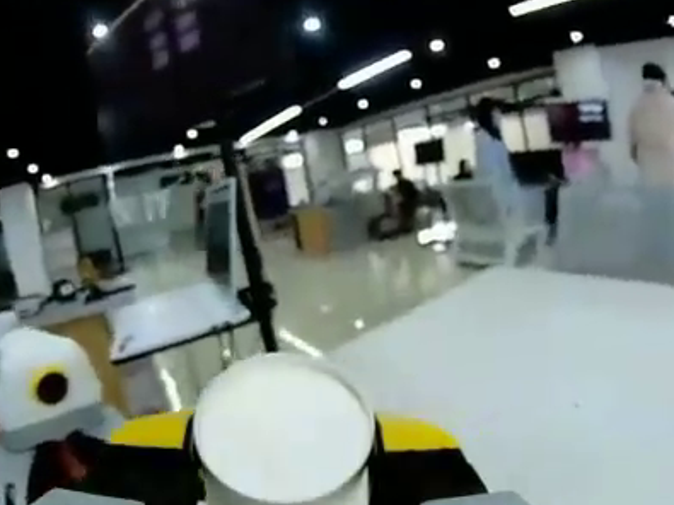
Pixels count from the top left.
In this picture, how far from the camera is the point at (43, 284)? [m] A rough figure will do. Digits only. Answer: 4.8
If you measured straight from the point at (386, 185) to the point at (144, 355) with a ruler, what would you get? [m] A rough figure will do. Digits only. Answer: 5.4
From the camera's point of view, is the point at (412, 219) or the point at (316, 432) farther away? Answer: point at (412, 219)
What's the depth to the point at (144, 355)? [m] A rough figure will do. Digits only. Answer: 0.5
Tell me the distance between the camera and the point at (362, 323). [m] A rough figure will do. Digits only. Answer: 2.8
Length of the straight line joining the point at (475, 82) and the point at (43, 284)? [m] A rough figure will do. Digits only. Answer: 8.1
